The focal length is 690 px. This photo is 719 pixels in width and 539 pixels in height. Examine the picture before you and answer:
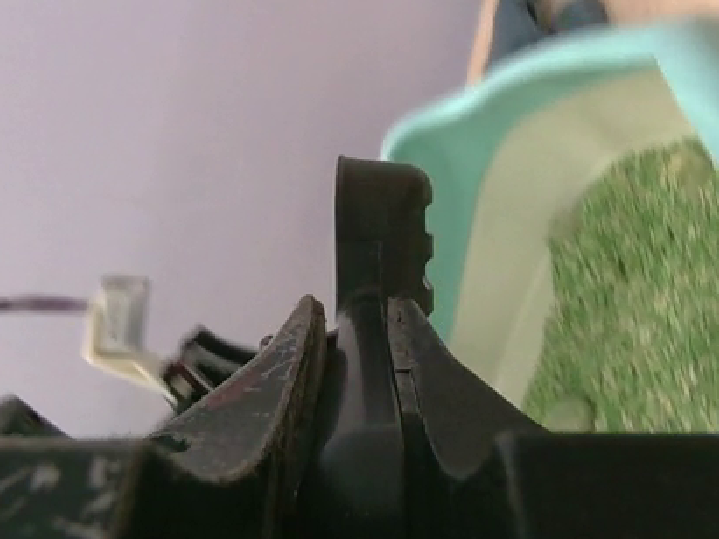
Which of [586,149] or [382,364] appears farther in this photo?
[586,149]

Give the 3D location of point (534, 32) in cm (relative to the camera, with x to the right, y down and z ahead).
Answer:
(13.7, -18.5, 51.8)

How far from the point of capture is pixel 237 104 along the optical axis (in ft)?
2.30

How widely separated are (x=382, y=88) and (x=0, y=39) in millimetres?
377

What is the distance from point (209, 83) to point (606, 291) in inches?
17.46

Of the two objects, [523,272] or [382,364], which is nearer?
[382,364]

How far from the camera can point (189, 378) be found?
374 mm

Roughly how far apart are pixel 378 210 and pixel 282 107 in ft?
1.84

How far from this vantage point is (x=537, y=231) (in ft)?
1.60

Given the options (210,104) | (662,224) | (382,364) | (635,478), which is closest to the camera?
(635,478)

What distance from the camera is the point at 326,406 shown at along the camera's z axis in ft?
0.33

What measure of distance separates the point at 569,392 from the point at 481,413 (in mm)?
402

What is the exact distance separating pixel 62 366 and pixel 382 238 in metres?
0.60

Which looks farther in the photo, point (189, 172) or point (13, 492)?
point (189, 172)

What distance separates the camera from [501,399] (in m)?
0.09

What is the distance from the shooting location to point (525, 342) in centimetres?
49.4

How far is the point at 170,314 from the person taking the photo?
2.364 feet

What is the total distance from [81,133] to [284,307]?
0.893ft

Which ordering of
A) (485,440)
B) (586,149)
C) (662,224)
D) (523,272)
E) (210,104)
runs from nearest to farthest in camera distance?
1. (485,440)
2. (662,224)
3. (586,149)
4. (523,272)
5. (210,104)

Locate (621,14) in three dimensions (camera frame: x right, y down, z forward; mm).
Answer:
(197, -191, 494)

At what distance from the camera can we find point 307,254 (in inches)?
29.80

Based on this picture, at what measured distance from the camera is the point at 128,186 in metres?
0.68

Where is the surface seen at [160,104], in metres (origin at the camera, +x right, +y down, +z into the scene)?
(-0.198, -0.165, 0.677)
